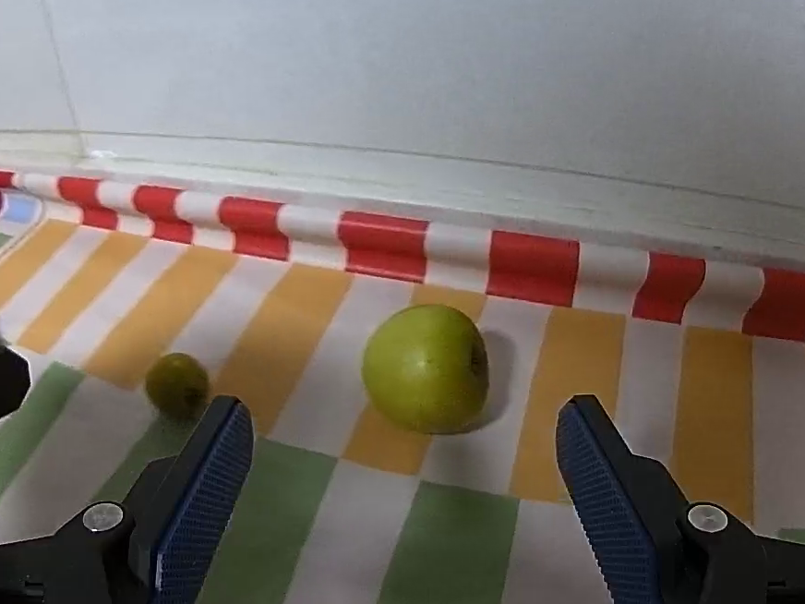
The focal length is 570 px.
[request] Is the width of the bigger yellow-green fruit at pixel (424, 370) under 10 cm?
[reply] yes
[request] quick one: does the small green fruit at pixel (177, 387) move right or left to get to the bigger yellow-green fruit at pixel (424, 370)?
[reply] right
